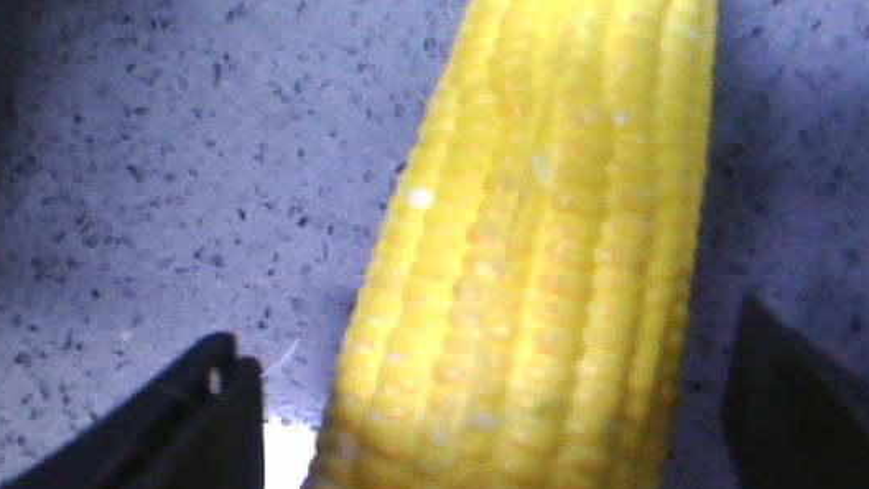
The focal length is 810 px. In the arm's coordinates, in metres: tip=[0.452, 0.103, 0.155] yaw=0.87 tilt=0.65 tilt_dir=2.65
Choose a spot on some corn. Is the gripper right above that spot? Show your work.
Corn: at (496, 430)
Spot straight below the gripper: (494, 386)
Gap right in the picture ≈ 0.002 m
Gap up in the picture ≈ -0.005 m
Picture right, in the arm's axes = (cos(yaw), sin(yaw)) = (cos(0.87), sin(0.87)) = (0.645, 0.764)
Picture up, in the arm's axes = (-sin(yaw), cos(yaw)) = (-0.764, 0.645)
Move = gap right · picture right + gap up · picture up = 0.002 · (0.645, 0.764) + (-0.005) · (-0.764, 0.645) = (0.005, -0.002) m
Goal = tip + move = (0.452, 0.103) + (0.005, -0.002) = (0.457, 0.101) m
Distance to move = √(0.005² + (-0.002)²) = 0.005 m
Lined up (within 0.02 m)? 0.005 < 0.02, so yes
